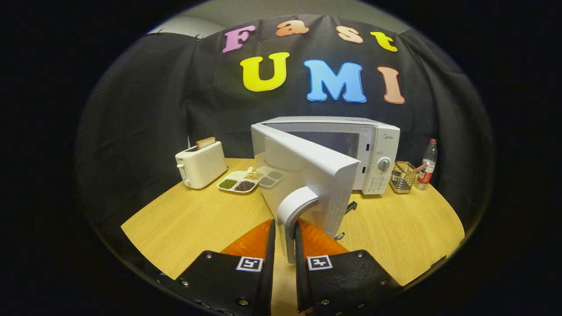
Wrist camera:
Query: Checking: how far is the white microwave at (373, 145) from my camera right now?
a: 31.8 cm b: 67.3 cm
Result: a
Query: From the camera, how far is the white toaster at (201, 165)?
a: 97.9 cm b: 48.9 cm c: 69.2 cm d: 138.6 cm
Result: b
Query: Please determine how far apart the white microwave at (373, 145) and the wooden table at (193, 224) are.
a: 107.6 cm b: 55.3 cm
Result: b
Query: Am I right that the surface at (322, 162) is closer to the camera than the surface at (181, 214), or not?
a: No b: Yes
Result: b
